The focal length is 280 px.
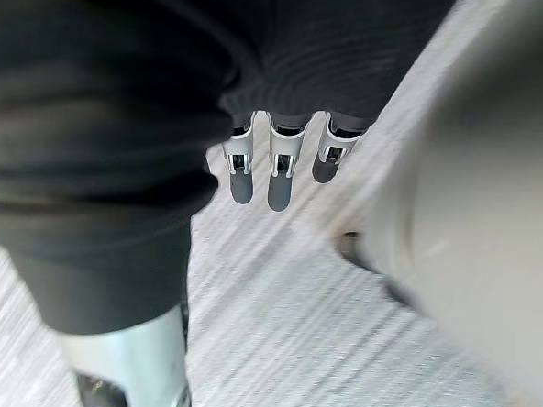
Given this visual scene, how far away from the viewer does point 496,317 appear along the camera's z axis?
0.327 ft

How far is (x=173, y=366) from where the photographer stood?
0.060 metres

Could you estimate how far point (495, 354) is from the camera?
10.7 centimetres

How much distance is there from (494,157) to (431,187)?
3.9 centimetres

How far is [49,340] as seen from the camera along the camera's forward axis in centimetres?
86.6

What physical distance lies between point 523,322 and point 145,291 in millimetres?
116

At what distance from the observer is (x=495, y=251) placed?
9.4cm

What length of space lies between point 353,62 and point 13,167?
0.224 feet

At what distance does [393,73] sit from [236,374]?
669 mm

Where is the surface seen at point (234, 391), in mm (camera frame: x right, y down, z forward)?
(-81, 409, 589)

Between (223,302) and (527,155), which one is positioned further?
(223,302)

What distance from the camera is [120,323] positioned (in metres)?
0.051

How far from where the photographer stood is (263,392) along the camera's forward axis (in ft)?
1.856

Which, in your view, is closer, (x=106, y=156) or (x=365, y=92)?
(x=106, y=156)

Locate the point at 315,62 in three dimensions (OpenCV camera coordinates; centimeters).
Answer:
(1.0, -3.1, 6.3)

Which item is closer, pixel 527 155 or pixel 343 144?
pixel 527 155

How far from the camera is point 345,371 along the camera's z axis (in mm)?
519

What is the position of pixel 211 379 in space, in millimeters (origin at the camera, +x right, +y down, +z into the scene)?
(-136, 398, 614)

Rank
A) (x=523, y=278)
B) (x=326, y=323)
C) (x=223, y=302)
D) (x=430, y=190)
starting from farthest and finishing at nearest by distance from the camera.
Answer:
(x=223, y=302) > (x=326, y=323) > (x=430, y=190) > (x=523, y=278)

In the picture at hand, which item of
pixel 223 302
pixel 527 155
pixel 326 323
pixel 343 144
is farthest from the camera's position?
pixel 223 302

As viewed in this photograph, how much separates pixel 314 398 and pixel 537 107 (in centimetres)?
61.1

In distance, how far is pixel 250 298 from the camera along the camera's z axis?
0.611 m
